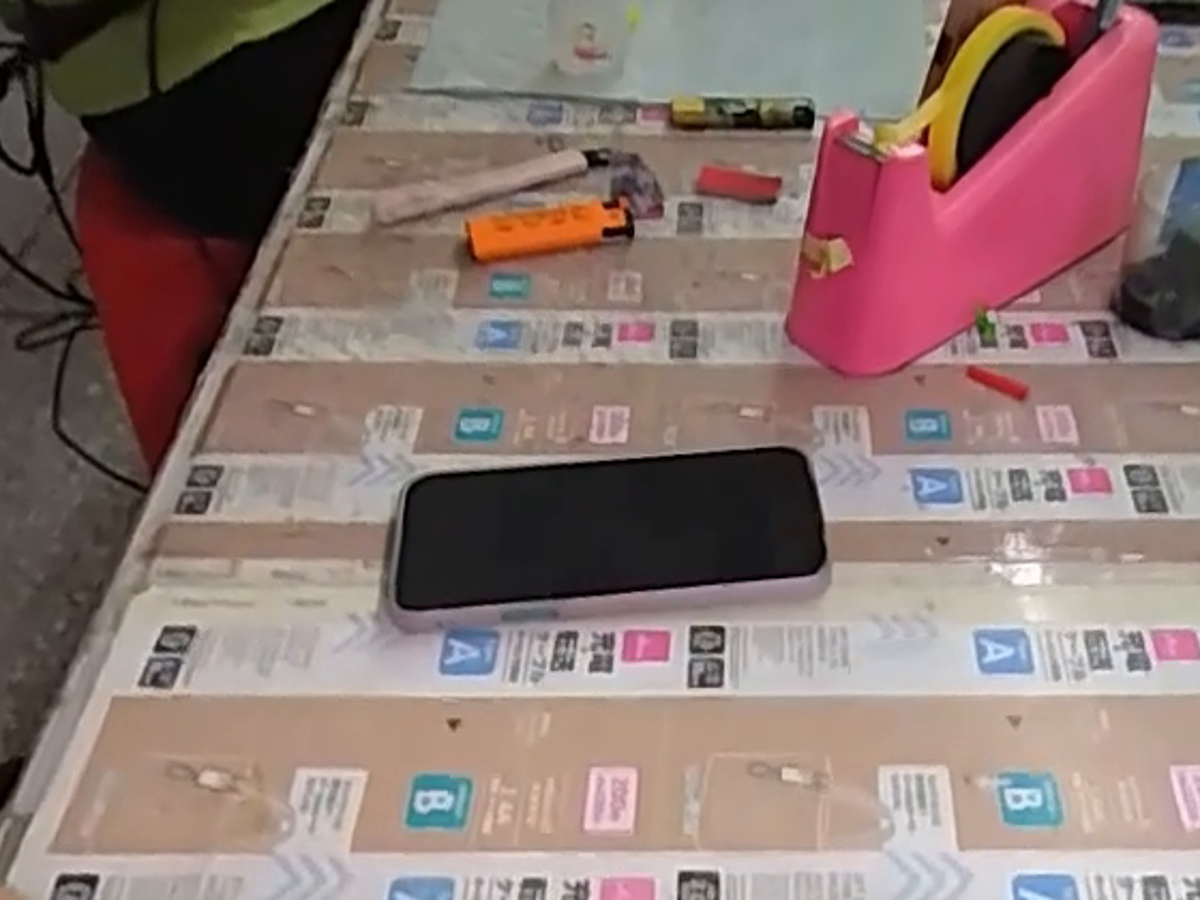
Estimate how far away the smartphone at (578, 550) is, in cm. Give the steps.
Opposite edges: (383, 556), (825, 519)
True size across the view ≈ 17.0 cm
Size in pixels = √((825 - 383)² + (556 - 519)²) = 444 px
Focal length ≈ 1270 px
Distance = focal length · true size / size in pixels = 1270 · 17.0 / 444 = 48.6 cm
